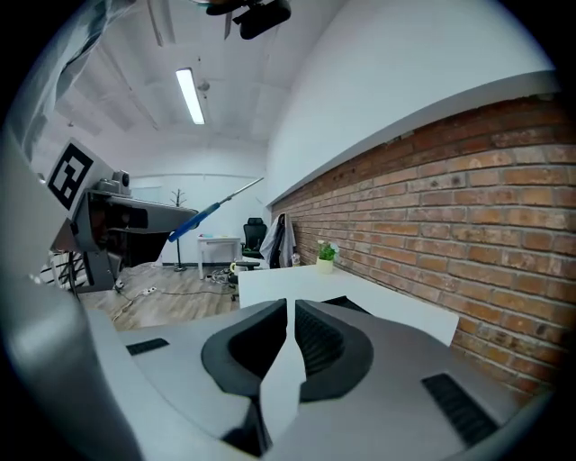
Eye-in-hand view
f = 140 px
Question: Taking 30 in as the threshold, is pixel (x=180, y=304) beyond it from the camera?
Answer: yes

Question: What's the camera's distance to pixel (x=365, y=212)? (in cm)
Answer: 70.2

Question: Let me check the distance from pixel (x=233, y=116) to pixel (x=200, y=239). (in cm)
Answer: 270.0

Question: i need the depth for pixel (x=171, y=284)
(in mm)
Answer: 1873

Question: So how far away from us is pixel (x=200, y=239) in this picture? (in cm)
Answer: 236.7

